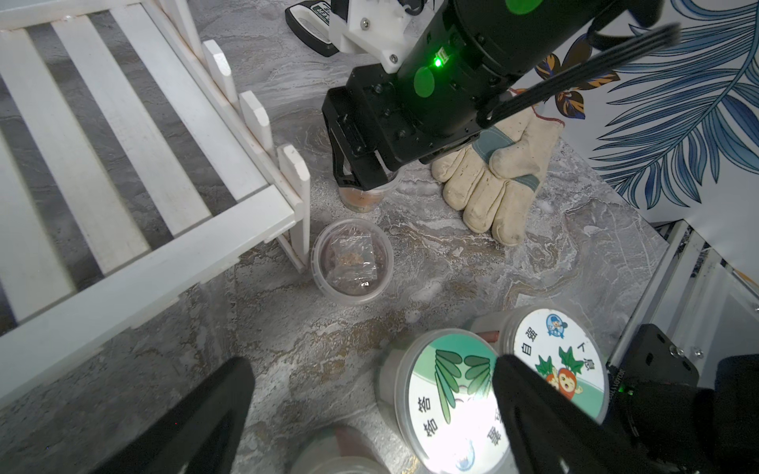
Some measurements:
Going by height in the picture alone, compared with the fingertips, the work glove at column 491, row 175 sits higher.
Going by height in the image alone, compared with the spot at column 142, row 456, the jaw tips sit higher.
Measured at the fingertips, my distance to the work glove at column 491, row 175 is 32.1 cm.
